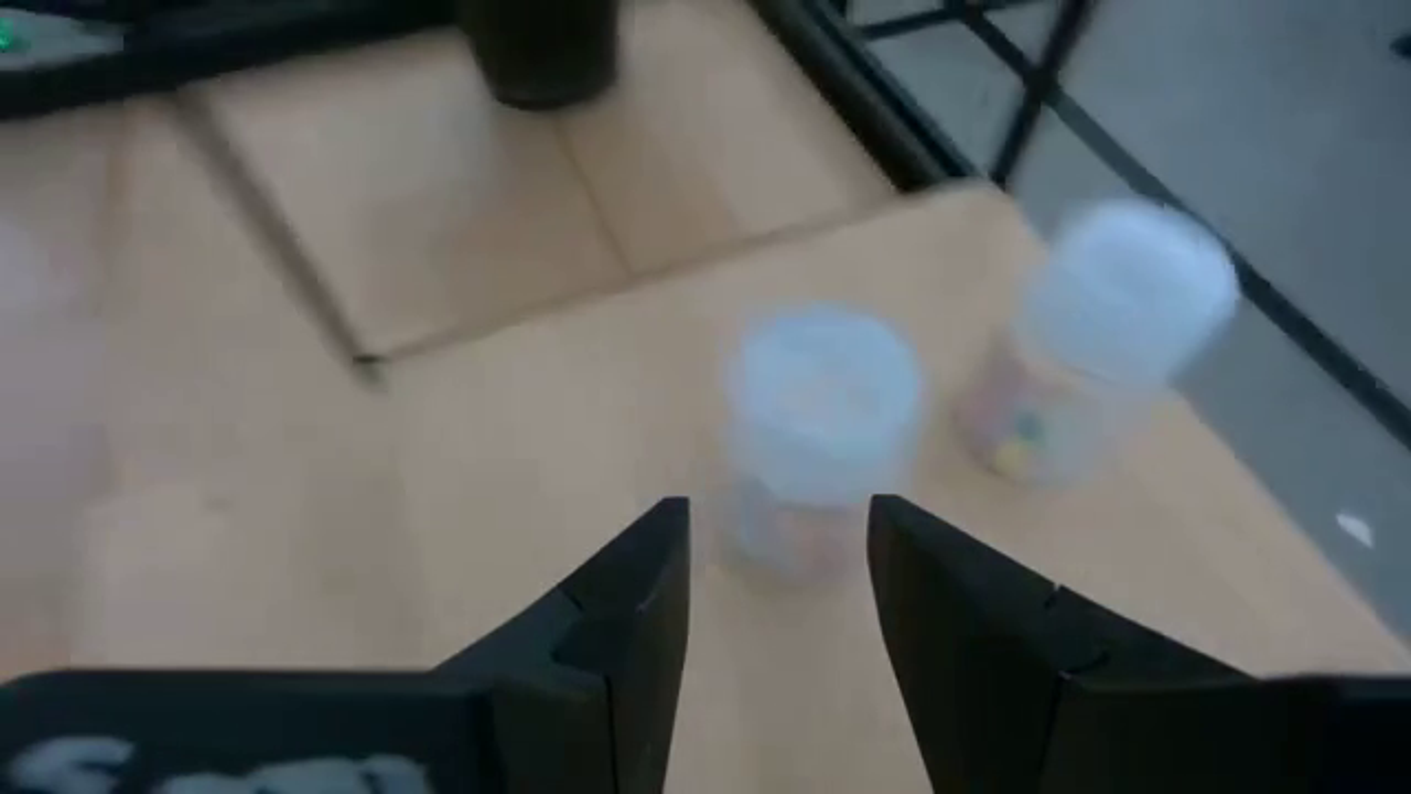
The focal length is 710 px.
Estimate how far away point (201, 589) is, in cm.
20.3
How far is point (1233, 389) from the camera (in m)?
1.217
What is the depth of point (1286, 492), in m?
1.113
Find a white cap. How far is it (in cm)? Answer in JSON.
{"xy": [1134, 294], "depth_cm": 13.0}
